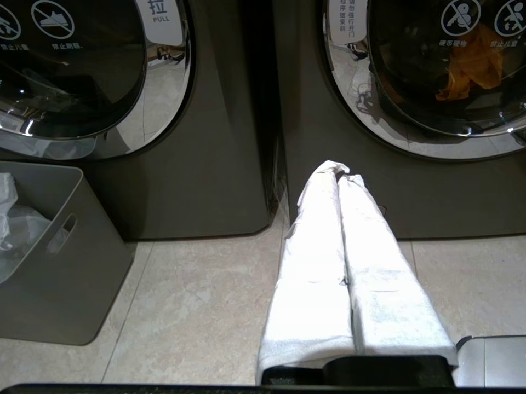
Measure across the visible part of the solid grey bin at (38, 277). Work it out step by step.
Real span ≈ 36.9 cm
Edges: (36, 340), (44, 165)
Span in the image = √((44 − 36)² + (340 − 165)²) = 175 px
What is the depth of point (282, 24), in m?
0.55
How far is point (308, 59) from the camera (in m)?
0.57
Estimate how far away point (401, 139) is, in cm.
67.0
